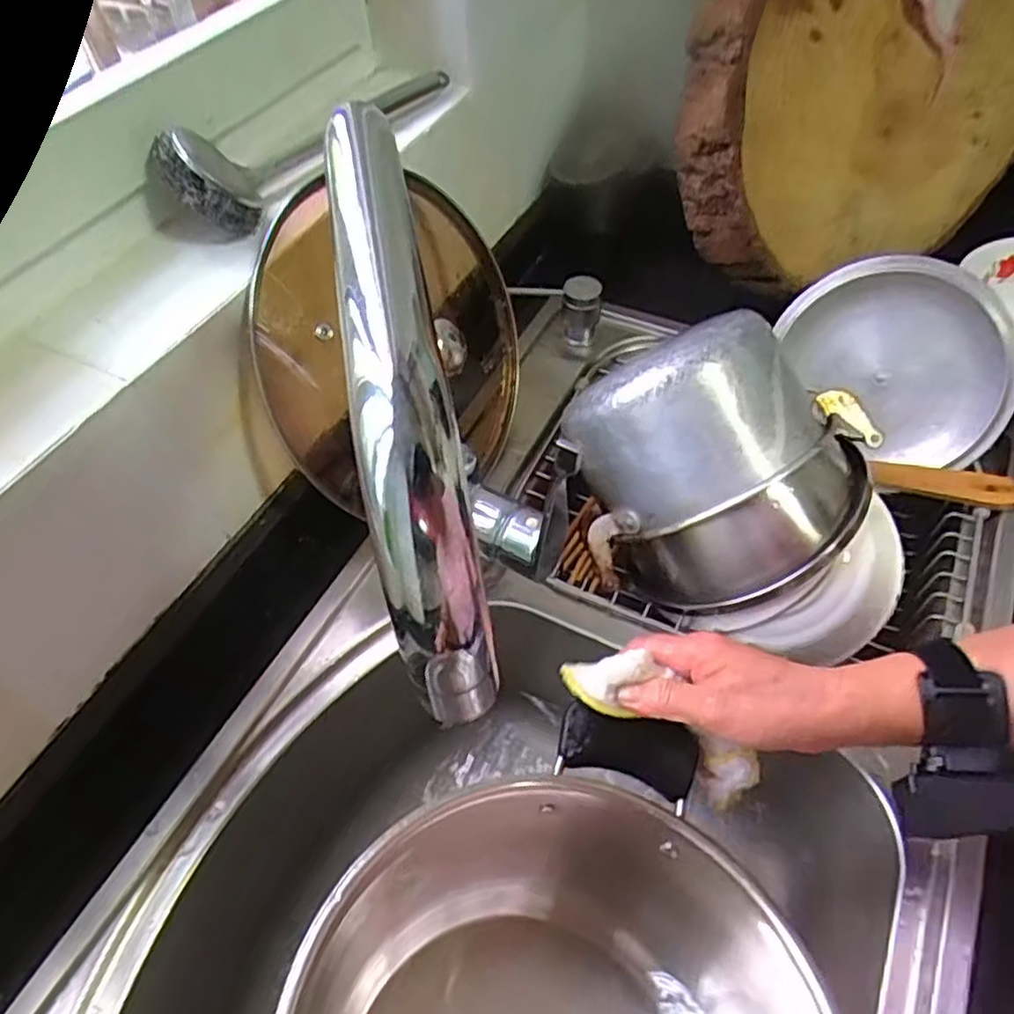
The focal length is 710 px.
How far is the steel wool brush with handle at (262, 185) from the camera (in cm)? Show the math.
Endpoints: (149, 150), (448, 85)
Real span ~ 21.1 cm
Span in the image = sqrt((448 - 149)**2 + (150 - 85)**2) = 306 px
Distance from the camera = focal length * real span / span in the image = 710 * 21.1 / 306 = 49.0 cm
